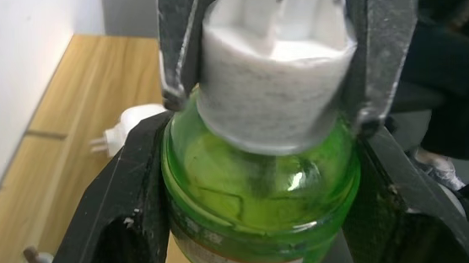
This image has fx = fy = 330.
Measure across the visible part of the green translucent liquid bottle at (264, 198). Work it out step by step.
Actual span ≈ 3.7 cm
Edges: (165, 183), (346, 212)
Apparent span = √((346 - 165)² + (212 - 183)²) = 183 px
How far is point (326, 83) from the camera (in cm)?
5.2
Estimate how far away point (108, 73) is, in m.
0.454
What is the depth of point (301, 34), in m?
0.052
